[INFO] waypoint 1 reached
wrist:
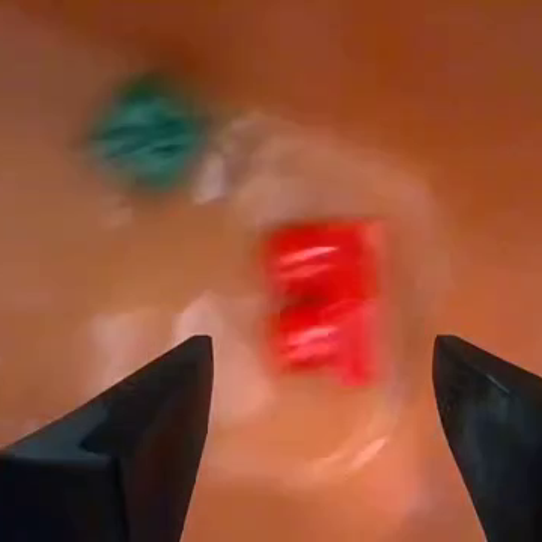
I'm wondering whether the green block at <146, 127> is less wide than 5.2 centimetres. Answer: Yes.
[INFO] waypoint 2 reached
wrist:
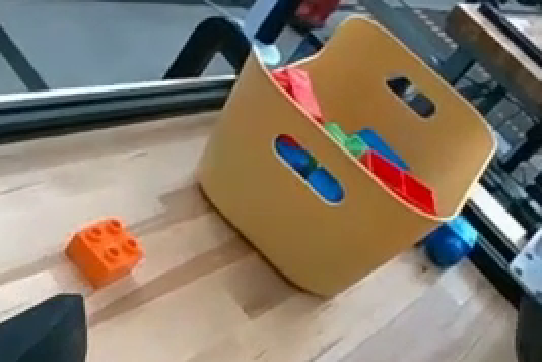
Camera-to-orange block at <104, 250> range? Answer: Around 38.8 centimetres.
